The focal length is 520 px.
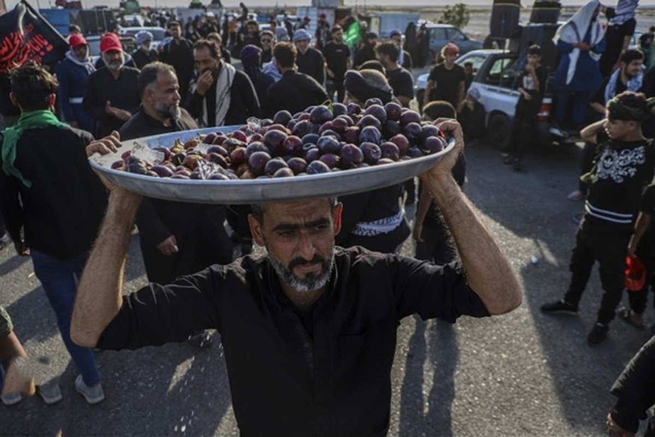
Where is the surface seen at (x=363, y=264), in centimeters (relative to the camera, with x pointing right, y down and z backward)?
(13, 17, -190)

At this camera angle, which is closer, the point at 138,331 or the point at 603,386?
the point at 138,331

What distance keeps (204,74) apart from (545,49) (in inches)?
278

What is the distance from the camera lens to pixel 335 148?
1.44m

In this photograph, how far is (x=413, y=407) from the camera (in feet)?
11.7

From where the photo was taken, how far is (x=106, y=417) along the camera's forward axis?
351cm

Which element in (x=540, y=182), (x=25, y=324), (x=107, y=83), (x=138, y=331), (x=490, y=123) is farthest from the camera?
(x=490, y=123)

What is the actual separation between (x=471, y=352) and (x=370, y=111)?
3001 mm

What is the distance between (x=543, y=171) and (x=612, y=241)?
4985 mm

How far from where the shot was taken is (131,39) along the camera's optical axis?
1897 cm

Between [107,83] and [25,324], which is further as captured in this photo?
[107,83]

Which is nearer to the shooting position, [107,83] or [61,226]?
[61,226]

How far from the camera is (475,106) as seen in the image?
32.1ft

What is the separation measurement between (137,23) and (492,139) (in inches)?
1040

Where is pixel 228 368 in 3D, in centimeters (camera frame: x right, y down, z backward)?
(-36, 55, -188)

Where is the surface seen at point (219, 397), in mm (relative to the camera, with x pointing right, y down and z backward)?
(-769, 1272, -3656)

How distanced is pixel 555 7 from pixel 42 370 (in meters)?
11.0

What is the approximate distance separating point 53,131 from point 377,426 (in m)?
2.65

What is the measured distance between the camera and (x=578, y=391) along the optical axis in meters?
3.69

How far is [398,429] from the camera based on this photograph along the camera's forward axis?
3.40 meters

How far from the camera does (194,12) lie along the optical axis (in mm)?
34469

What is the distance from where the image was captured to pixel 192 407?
357 cm

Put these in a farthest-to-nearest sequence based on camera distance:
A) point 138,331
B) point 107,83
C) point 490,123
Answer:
point 490,123 > point 107,83 > point 138,331
